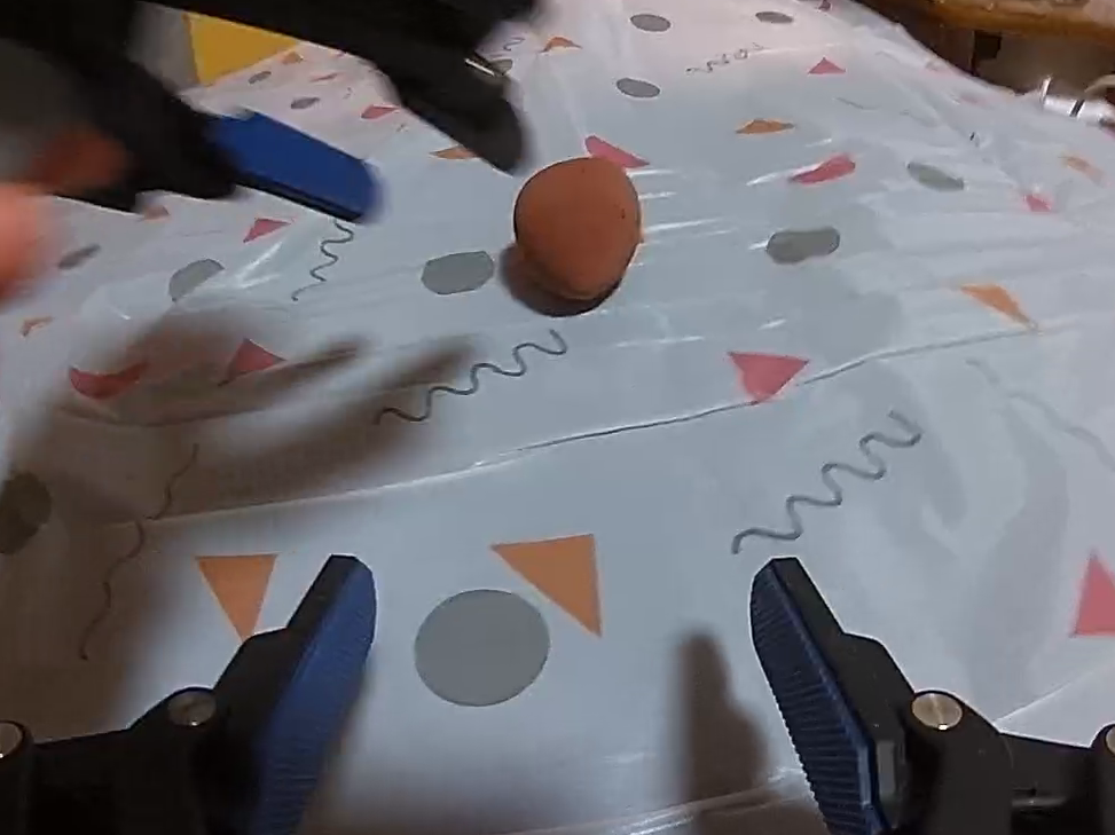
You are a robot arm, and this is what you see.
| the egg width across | 4.5 cm. |
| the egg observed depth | 24.7 cm. |
